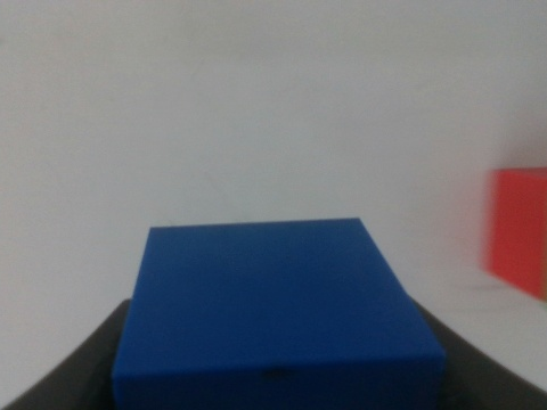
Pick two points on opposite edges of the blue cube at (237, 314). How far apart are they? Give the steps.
Physical size ≈ 5.7 cm
Edges: (128, 314), (418, 314)
Size in pixels = 418 - 128 = 290 px
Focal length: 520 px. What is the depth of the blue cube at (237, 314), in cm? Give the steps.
Distance = focal length · physical size / size in pixels = 520 · 5.7 / 290 = 10.2 cm
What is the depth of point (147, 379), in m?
0.083
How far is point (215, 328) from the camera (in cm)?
9.4
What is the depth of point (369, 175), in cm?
23.7
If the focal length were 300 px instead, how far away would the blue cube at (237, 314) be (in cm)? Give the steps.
Distance = focal length · physical size / size in pixels = 300 · 5.7 / 290 = 5.9 cm
